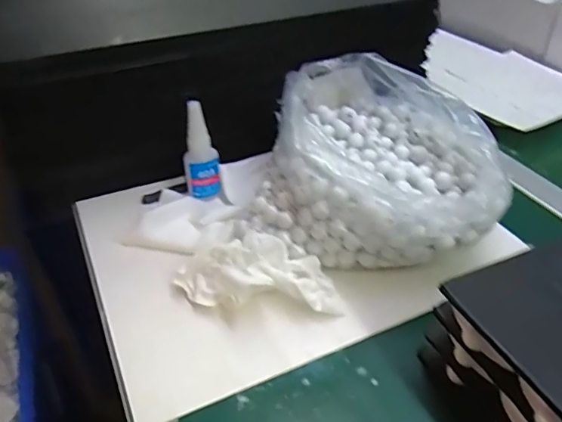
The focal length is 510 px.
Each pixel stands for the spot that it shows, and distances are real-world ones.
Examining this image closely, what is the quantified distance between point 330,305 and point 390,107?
25.2 cm

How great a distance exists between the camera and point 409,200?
385 millimetres

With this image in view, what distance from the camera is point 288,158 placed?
1.514ft

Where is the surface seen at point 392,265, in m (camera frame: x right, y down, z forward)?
(0.098, 0.047, 0.443)

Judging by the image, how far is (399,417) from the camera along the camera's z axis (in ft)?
1.147

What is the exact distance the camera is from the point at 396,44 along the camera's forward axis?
600 mm

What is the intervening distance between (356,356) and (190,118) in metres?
0.266

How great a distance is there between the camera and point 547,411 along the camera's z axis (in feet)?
0.901

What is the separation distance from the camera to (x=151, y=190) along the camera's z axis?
552 millimetres

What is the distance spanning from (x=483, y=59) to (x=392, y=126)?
36.8cm

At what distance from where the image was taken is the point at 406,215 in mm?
395

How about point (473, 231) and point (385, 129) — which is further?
point (385, 129)

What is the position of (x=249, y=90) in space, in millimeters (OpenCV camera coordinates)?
(-35, -133, 558)

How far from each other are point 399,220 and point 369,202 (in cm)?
2.8

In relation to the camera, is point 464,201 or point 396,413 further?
point 464,201

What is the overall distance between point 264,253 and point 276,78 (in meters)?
0.222

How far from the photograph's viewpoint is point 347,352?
1.290 feet

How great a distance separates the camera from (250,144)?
1.946 feet

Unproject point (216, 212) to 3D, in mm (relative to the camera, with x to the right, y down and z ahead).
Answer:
(-64, 2, 504)

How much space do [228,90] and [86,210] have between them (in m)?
0.197

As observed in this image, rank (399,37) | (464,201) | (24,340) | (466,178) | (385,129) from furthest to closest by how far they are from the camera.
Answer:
(24,340) > (399,37) > (385,129) > (466,178) > (464,201)

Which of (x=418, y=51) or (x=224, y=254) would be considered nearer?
(x=224, y=254)

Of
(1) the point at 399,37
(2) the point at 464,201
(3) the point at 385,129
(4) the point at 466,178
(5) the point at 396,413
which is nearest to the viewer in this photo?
(5) the point at 396,413
